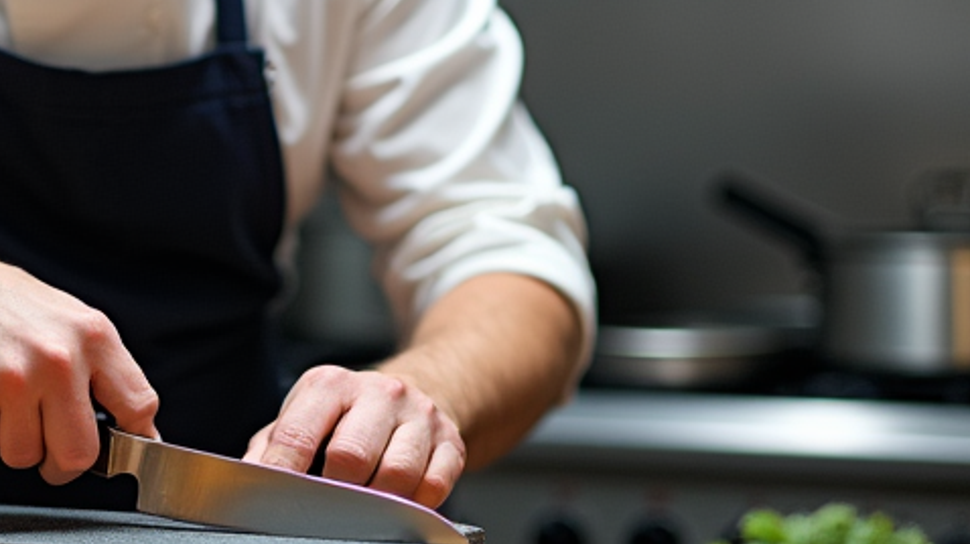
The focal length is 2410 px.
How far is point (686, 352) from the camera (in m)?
2.516
